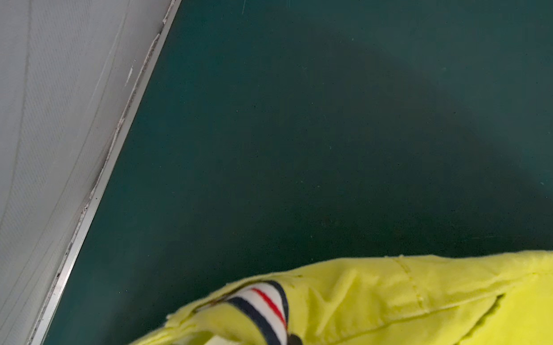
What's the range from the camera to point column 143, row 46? 28.8 centimeters
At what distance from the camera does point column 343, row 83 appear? 26.2 centimeters
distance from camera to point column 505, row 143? 24.9 centimeters
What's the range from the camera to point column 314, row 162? 26.1 centimeters
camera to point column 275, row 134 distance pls 26.5 centimeters
